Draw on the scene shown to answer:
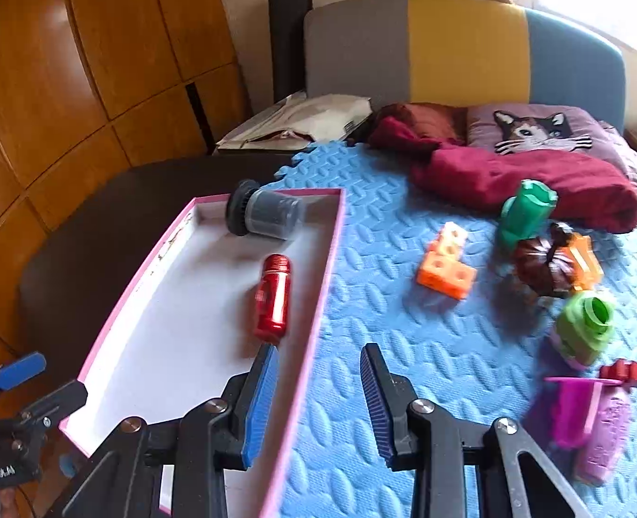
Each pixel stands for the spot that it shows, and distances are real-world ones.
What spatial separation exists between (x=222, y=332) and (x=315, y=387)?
0.293 feet

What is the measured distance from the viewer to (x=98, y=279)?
1.126 feet

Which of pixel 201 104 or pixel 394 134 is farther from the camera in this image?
pixel 201 104

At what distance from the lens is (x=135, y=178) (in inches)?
25.12

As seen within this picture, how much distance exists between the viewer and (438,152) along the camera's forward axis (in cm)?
27.9

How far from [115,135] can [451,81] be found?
1.113 m

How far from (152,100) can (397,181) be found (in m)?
1.038

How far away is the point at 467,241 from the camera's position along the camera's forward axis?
25.2cm

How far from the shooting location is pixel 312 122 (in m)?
0.580

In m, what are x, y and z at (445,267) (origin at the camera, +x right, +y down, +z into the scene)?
(0.097, 0.006, 0.207)

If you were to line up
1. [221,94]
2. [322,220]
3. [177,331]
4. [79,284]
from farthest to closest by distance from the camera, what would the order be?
1. [221,94]
2. [79,284]
3. [322,220]
4. [177,331]

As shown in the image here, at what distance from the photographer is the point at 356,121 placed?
2.183 feet

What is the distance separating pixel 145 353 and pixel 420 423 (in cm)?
23.6

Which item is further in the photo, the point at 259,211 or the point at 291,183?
the point at 291,183

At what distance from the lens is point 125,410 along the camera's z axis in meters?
0.174

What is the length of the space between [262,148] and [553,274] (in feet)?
1.858

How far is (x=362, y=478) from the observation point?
13.2 centimetres

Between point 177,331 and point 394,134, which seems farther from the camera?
point 394,134

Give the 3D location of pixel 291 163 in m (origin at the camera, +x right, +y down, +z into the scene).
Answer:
(-0.044, -0.159, 0.463)

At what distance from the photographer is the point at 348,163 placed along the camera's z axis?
1.285ft

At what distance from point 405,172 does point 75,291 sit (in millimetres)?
526

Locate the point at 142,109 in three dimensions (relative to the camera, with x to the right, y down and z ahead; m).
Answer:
(-0.656, -0.570, 0.833)

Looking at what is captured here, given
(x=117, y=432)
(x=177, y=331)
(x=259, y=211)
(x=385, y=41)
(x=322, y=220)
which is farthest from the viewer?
(x=385, y=41)
